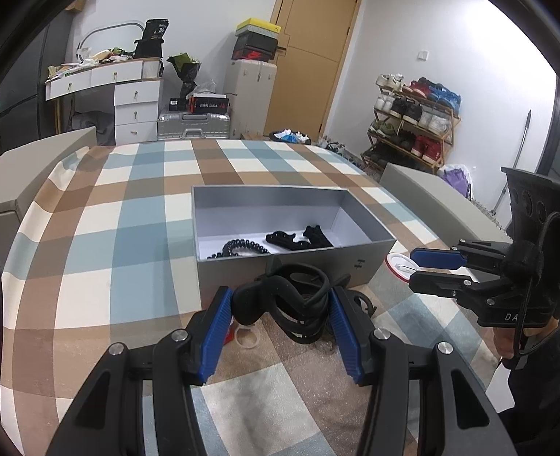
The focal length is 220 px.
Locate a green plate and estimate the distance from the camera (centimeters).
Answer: not visible
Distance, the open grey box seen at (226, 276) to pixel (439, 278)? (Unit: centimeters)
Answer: 15.6 cm
